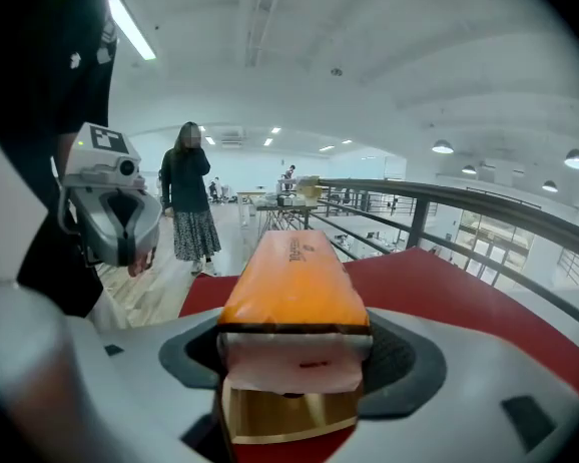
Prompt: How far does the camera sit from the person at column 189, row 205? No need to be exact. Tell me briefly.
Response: Around 140 centimetres.

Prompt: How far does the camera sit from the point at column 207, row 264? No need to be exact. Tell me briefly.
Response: Around 178 centimetres.

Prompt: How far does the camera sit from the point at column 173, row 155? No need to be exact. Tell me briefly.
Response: Around 117 centimetres.

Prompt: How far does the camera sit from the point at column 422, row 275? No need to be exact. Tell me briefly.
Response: Around 36 centimetres.

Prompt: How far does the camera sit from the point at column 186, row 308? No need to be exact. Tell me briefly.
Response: Around 25 centimetres.

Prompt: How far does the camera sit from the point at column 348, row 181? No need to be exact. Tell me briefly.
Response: Around 110 centimetres.

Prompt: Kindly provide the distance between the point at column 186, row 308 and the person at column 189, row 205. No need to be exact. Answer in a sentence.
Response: That's roughly 147 centimetres.

